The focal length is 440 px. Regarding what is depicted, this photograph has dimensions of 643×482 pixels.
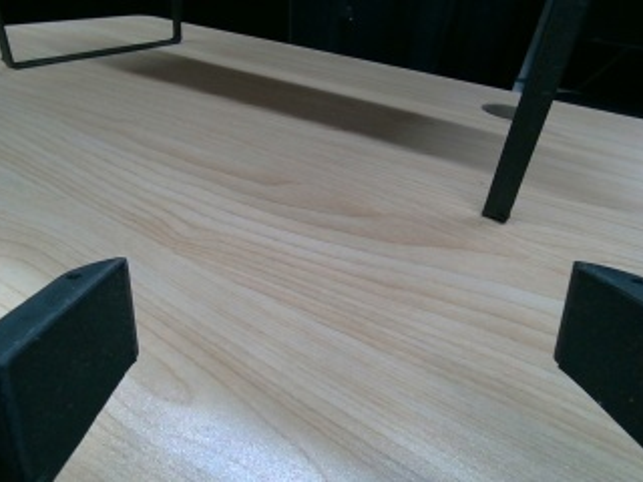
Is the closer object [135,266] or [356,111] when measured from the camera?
[135,266]

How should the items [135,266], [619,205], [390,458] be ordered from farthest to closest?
[619,205], [135,266], [390,458]

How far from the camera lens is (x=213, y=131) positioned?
148mm

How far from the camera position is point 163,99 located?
0.17 metres

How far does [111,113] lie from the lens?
151mm

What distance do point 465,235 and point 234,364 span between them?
0.224 feet

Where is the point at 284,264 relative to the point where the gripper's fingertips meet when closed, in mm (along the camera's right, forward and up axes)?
(-12, -21, 4)

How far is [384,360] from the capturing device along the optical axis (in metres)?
0.07

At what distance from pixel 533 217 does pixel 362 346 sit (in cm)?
7.5

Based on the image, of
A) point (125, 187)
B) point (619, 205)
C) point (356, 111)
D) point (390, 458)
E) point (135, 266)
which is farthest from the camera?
point (356, 111)

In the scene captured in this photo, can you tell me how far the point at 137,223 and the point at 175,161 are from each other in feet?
0.11

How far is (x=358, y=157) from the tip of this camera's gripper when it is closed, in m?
0.05

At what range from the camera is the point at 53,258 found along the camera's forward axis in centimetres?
8.3

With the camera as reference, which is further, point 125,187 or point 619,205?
point 619,205

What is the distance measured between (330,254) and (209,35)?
0.25 m

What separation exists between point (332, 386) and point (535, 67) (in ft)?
0.27

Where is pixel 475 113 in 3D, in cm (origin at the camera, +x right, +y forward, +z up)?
(7.1, 20.3, 5.9)

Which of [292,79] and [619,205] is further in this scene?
[292,79]

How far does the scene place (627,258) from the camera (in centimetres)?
11.1

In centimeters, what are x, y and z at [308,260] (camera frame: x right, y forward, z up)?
(-0.3, 9.4, -0.4)

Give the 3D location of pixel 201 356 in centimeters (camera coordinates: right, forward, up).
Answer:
(-1.9, 6.8, -1.8)

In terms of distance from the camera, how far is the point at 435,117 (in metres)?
0.19

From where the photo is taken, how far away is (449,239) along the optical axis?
107 millimetres

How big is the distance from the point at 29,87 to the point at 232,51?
12.2 centimetres

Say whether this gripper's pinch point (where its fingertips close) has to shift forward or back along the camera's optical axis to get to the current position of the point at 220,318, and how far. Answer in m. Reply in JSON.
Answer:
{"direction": "back", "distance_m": 0.037}

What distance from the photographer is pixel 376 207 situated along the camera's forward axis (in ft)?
0.38

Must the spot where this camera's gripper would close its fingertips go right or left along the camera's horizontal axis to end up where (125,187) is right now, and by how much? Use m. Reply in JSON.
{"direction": "left", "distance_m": 0.054}
